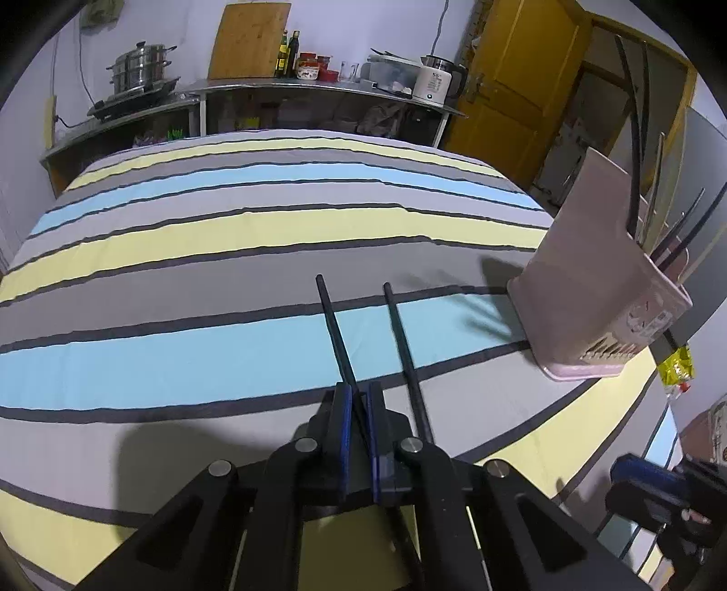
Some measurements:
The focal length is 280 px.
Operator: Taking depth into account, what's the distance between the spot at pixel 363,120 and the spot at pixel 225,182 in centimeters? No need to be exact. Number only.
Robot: 131
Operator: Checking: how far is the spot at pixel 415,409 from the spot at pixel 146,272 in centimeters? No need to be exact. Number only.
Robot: 19
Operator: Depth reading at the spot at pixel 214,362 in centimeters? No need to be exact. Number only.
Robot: 12
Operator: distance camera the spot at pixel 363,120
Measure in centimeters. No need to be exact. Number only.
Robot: 118
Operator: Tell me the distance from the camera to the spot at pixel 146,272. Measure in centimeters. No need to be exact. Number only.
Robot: 15
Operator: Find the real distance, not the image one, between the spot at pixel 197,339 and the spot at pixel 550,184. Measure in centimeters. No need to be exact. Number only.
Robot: 397
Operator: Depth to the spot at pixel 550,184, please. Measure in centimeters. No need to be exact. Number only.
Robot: 266
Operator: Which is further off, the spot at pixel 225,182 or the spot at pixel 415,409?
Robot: spot at pixel 225,182
